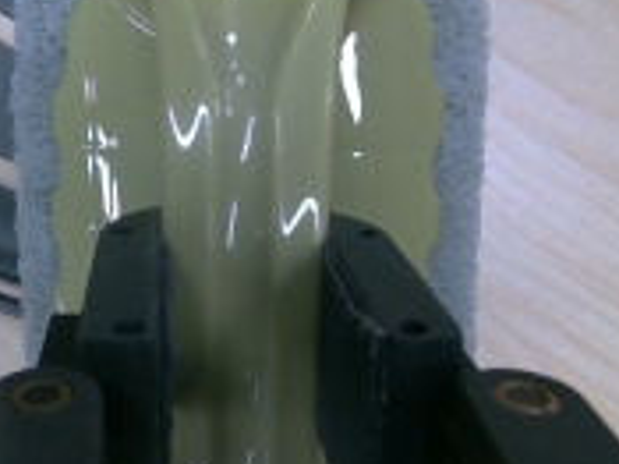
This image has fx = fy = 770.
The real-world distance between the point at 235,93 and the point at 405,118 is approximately 39 mm.
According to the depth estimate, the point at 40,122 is 120 mm from the camera.
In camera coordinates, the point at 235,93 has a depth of 94 mm.
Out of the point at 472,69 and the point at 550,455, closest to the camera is the point at 550,455.
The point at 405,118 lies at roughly 125 mm from the camera.
